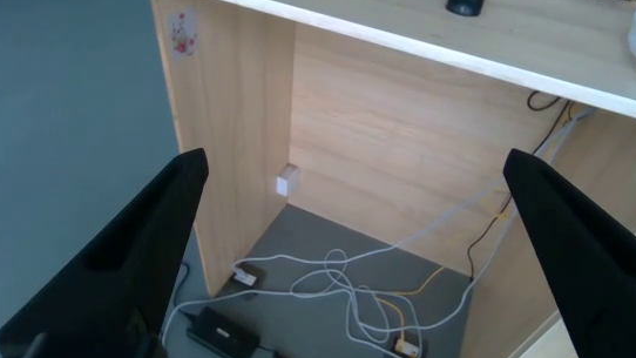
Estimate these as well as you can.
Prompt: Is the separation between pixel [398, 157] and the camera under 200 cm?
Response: Yes

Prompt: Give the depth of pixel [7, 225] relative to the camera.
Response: 120.8 cm

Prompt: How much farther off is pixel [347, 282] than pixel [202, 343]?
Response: 18.9 cm

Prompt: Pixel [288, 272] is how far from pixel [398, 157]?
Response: 48.1 cm

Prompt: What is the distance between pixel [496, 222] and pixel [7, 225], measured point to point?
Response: 146.4 cm

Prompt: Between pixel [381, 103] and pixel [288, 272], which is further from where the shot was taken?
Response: Pixel [288, 272]

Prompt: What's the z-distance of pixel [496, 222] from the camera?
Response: 105.8 cm

